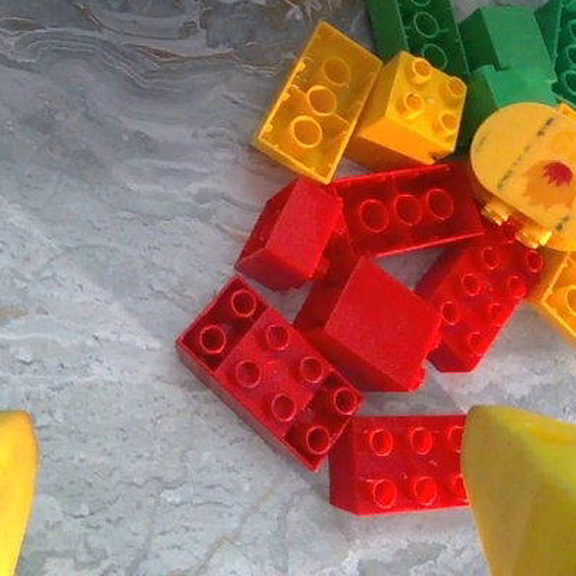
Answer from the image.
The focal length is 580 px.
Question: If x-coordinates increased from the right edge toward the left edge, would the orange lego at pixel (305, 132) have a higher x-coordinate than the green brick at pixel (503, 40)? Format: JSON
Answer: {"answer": "yes"}

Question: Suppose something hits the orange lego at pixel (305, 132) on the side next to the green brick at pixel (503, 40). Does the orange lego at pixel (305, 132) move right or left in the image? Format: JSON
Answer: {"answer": "left"}

